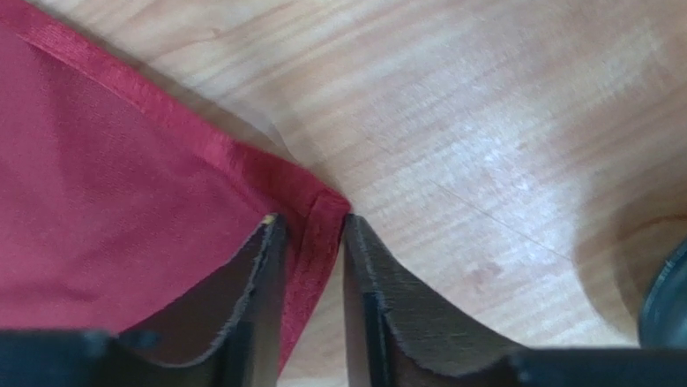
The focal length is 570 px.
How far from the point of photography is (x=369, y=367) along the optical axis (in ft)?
0.204

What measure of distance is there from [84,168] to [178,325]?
8.7 centimetres

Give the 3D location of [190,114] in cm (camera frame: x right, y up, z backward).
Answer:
(-3.9, 2.0, -14.3)

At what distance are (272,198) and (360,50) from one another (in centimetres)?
4.4

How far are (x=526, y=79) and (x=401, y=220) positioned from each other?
0.048 m

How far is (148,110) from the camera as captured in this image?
0.469 ft

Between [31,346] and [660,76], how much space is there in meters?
0.154

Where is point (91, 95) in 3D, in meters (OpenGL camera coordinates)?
(-0.065, 0.025, -0.143)

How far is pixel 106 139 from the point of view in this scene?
146mm

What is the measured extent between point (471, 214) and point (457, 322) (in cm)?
7.1

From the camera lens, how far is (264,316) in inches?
3.32

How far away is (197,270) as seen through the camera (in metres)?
0.155

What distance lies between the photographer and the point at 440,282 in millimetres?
155

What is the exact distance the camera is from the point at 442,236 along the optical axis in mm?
153

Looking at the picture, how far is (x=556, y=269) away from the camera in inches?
6.11

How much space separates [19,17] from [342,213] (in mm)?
96

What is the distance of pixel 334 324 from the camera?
158 mm

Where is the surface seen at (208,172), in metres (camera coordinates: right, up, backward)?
(-0.035, 0.005, -0.148)
